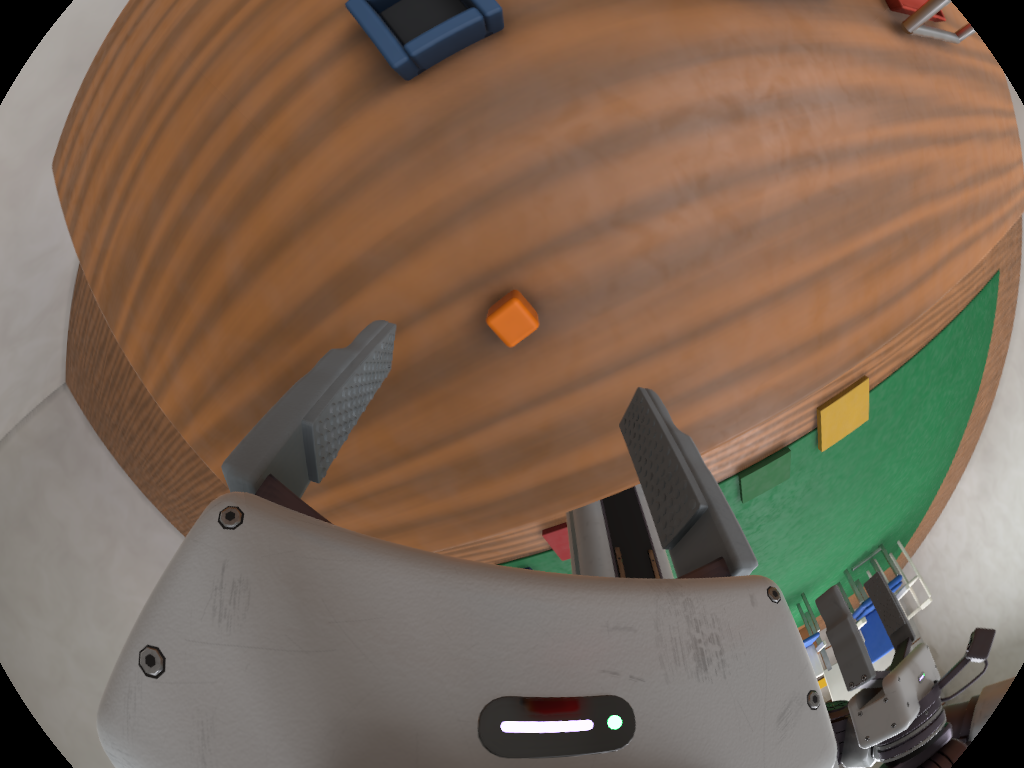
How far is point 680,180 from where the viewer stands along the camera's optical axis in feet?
0.609

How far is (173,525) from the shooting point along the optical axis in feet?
6.311

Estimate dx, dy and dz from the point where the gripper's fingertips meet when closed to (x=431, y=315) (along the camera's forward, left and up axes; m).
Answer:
(0.093, 0.058, 0.046)

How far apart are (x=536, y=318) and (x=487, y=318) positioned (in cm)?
3.1

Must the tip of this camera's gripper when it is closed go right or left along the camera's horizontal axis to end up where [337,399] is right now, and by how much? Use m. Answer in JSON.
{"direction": "left", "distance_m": 0.049}

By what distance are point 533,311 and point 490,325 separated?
30 mm

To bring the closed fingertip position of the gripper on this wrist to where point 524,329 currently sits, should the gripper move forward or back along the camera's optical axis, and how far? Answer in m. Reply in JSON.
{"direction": "forward", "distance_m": 0.069}

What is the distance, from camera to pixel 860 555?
201.7 centimetres

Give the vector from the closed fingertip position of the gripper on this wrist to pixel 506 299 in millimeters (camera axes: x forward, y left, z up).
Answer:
(68, 5, 50)

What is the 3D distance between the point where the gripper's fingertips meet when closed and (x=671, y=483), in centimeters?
7.5

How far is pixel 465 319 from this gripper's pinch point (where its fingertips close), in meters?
0.108

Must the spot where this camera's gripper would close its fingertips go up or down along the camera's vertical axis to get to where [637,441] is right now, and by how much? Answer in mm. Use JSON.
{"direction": "down", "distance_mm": 26}

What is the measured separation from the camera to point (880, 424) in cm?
117.3

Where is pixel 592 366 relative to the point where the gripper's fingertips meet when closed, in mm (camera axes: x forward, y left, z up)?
(110, -58, 11)

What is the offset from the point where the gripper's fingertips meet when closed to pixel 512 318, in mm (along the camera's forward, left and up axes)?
(66, 1, 38)

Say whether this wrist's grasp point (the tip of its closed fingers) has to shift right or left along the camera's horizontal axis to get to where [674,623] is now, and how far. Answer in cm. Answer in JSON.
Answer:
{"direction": "right", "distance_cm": 2.3}

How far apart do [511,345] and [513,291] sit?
3.5cm

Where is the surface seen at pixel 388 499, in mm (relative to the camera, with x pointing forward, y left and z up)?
(337, 128, -120)

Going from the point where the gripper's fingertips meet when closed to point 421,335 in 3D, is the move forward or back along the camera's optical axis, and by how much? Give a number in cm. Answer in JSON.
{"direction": "forward", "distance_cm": 10.0}

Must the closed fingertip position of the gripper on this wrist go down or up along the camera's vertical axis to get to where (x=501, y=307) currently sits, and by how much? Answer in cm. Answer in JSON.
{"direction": "up", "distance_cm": 4.4}
